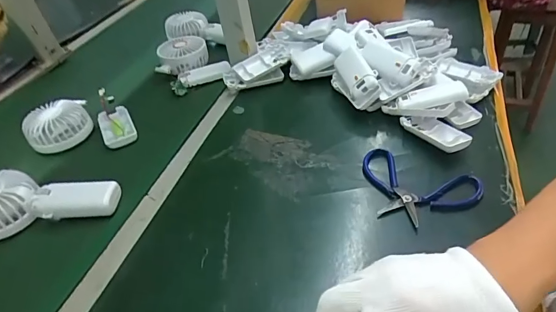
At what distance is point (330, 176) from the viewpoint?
1.567 feet

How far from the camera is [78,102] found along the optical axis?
62.5cm

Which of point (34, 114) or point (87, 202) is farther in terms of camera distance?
point (34, 114)

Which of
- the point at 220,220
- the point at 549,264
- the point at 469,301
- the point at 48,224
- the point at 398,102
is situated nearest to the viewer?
the point at 469,301

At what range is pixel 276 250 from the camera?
1.334ft

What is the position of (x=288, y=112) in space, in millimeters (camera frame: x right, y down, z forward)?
(17, -65, 592)

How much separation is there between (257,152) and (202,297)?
201 mm

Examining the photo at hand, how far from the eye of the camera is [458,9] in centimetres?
83.9

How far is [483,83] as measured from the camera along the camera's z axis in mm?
567

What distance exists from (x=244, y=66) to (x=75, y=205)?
310mm

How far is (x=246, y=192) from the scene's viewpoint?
1.522 ft

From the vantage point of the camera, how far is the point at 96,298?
38.7 cm

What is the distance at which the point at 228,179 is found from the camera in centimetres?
47.9

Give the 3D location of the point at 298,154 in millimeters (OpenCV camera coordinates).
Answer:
(29, -2, 510)

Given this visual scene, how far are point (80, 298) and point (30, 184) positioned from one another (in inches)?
7.28

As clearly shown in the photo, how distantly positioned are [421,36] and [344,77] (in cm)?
18.7

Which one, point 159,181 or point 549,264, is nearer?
point 549,264

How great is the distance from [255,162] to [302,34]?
0.286 m

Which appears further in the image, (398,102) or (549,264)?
(398,102)

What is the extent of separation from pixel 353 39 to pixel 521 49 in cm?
177.7

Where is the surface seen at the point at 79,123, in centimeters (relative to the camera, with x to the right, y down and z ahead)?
(-28.9, -4.7, 59.7)

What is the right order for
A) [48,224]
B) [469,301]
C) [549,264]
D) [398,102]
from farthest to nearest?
[398,102] > [48,224] > [549,264] > [469,301]

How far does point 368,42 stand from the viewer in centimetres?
58.9
